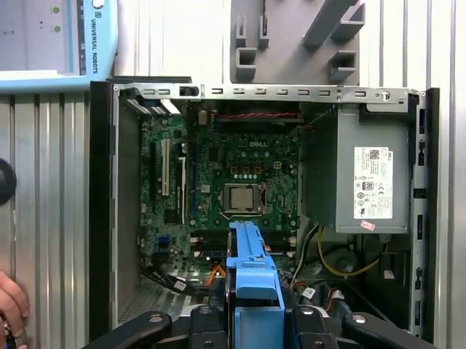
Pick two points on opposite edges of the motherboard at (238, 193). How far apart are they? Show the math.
Physical span ≈ 24.3 cm
Edge pixels: (141, 193), (298, 193)
Span in the image = 298 − 141 = 157 px
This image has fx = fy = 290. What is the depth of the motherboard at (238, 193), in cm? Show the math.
Depth = focal length × physical span / span in the image = 290 × 24.3 / 157 = 44.9 cm
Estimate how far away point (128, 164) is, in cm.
38.2
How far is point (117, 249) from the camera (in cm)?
29.8
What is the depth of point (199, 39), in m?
0.459
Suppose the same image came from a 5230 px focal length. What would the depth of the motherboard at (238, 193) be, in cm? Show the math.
Depth = focal length × physical span / span in the image = 5230 × 24.3 / 157 = 809.5 cm
